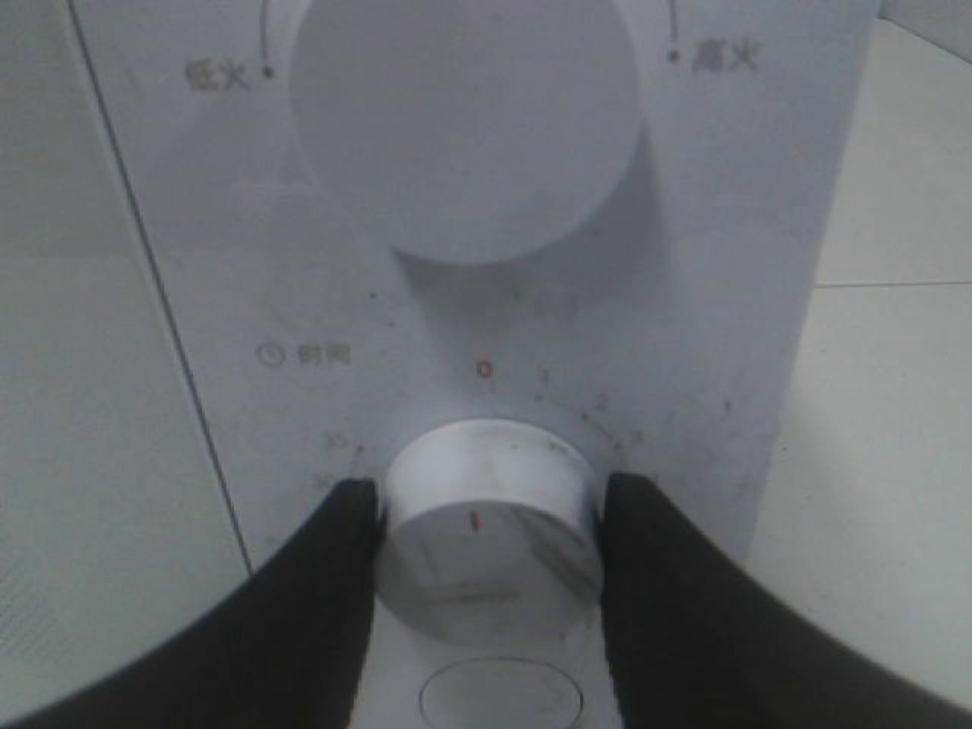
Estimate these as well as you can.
Relative to the camera, the timer knob at <483, 547> sits at a depth of 11.1 cm.
